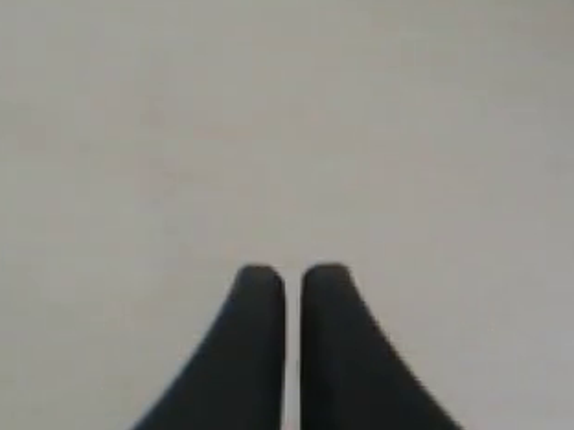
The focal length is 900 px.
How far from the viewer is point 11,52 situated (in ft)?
1.115

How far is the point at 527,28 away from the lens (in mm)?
459

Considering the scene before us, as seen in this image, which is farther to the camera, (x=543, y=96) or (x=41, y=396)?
(x=543, y=96)

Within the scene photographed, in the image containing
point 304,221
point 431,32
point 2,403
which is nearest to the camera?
point 2,403

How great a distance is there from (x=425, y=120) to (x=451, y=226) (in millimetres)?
50

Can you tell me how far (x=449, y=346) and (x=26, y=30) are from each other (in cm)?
21.7

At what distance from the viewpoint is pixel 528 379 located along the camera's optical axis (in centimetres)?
41.0

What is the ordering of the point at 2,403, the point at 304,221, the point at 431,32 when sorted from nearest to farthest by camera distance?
the point at 2,403 → the point at 304,221 → the point at 431,32

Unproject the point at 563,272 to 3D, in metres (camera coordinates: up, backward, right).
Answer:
(-0.027, -0.432, 0.130)

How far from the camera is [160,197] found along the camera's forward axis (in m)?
0.354

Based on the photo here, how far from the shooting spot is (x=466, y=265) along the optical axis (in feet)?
1.342

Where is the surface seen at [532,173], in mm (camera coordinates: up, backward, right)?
(20, -438, 119)

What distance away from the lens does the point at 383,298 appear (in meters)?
0.388

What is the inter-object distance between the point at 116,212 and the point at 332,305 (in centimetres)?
25.0

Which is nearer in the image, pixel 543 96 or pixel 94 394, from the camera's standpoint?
pixel 94 394

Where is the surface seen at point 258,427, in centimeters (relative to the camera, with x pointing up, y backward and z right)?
(-1.8, -8.3, -0.2)

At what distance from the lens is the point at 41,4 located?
0.349 meters

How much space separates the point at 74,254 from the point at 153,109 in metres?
0.065

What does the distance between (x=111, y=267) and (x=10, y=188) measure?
0.152ft

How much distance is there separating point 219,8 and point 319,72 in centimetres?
5.3

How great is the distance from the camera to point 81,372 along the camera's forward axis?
0.329 meters

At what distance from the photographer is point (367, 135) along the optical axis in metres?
0.402

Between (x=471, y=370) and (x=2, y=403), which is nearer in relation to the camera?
(x=2, y=403)
